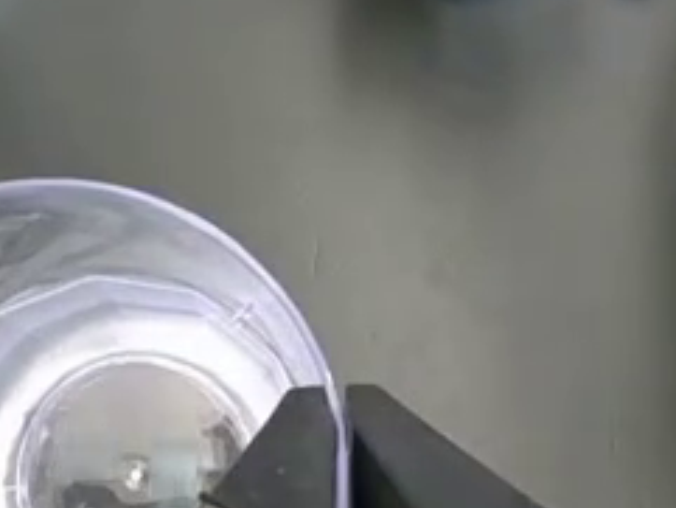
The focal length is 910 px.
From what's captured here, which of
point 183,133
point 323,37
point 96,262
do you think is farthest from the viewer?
point 323,37

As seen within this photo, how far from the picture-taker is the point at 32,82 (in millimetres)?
470

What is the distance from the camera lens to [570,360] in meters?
0.356

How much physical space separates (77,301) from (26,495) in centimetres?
3.1

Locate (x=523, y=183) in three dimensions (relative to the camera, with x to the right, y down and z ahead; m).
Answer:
(0.080, -0.031, 0.411)

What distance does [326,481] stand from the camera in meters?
0.077

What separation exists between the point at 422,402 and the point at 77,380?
22.4 cm

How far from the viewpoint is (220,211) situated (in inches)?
16.14

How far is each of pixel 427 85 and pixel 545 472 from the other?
0.205m

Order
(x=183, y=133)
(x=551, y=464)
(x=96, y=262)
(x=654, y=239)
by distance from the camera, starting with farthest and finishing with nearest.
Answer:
(x=183, y=133) > (x=654, y=239) > (x=551, y=464) > (x=96, y=262)

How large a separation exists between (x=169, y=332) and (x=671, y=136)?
342 mm

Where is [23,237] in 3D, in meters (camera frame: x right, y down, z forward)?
(-0.047, -0.002, 0.130)

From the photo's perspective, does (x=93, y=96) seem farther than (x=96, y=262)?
Yes

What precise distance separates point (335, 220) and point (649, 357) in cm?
13.9

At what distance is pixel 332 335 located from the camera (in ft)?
1.204

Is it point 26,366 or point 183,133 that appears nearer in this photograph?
point 26,366

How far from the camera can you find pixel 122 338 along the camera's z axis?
139 millimetres

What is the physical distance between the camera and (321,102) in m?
0.450

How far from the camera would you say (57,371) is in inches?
5.43

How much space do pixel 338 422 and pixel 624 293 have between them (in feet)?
0.995

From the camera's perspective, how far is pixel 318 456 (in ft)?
0.270

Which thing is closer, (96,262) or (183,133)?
(96,262)

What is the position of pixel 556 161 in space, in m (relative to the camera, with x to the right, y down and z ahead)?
(0.097, -0.041, 0.418)
